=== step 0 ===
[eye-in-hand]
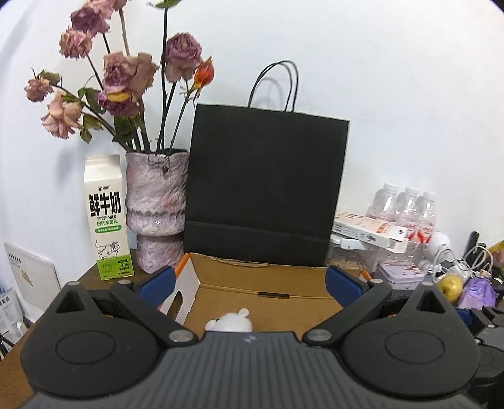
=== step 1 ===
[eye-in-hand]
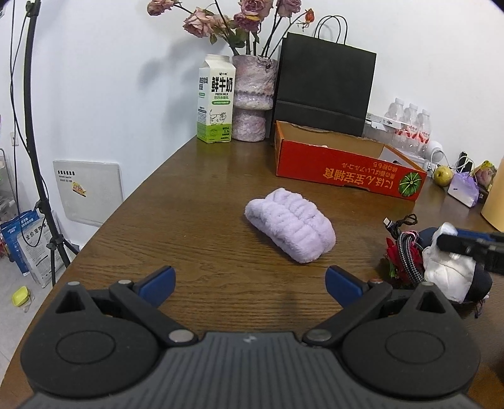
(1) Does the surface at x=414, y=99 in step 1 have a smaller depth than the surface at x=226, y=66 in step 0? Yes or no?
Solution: No
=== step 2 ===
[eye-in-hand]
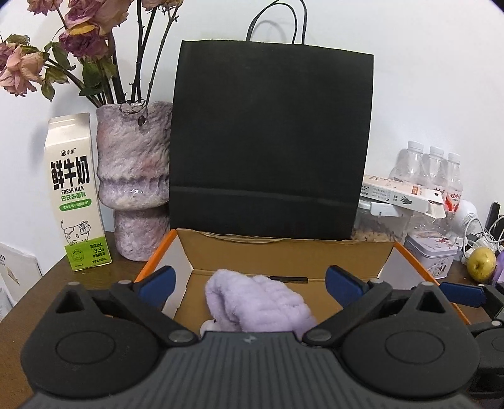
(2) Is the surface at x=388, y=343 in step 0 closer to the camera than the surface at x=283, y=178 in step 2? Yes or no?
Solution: Yes
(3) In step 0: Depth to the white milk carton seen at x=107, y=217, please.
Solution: Approx. 14.0 inches
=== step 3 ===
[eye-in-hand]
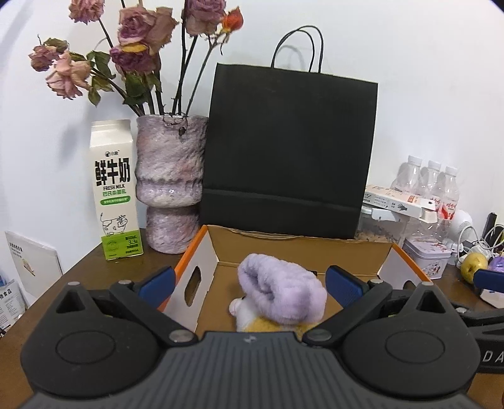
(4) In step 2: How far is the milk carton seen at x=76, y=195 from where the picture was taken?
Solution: Approx. 10.2 inches
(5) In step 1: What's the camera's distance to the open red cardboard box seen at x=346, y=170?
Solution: Approx. 16.0 inches
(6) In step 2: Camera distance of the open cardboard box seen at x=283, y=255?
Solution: Approx. 12.3 inches
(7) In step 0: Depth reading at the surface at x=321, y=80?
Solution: Approx. 16.3 inches
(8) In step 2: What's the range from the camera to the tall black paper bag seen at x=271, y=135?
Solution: Approx. 10.7 inches
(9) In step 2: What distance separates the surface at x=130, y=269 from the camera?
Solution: Approx. 12.5 inches
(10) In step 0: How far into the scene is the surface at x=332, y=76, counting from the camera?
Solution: Approx. 16.1 inches
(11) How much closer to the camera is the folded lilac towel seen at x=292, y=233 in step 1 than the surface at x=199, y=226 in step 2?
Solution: 3.5 inches
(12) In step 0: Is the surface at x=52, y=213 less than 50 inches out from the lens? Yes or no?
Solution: Yes
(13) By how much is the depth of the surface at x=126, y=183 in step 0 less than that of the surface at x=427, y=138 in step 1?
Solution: 9.1 inches
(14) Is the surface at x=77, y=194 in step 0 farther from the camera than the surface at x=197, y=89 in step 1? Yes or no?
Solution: No
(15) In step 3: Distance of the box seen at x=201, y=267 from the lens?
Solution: Approx. 12.1 inches
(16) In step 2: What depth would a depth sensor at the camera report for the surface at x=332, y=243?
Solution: Approx. 11.9 inches
